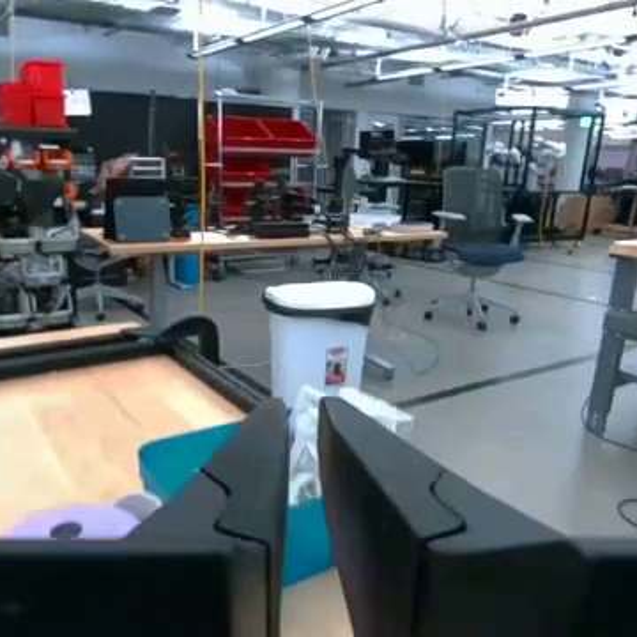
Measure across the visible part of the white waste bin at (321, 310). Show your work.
Actual size ≈ 38.3 cm
Edges: (271, 344), (366, 337)
Size in the image = √((366 − 271)² + (344 − 337)²) = 95 px
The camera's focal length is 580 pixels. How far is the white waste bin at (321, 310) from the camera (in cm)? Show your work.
Depth = focal length × actual size ÷ size in the image = 580 × 38.3 ÷ 95 = 233.8 cm
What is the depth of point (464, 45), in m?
5.36
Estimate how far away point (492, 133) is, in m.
5.61
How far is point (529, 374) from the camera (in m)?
3.10
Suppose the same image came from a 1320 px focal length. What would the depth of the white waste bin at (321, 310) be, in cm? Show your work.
Depth = focal length × actual size ÷ size in the image = 1320 × 38.3 ÷ 95 = 532.2 cm
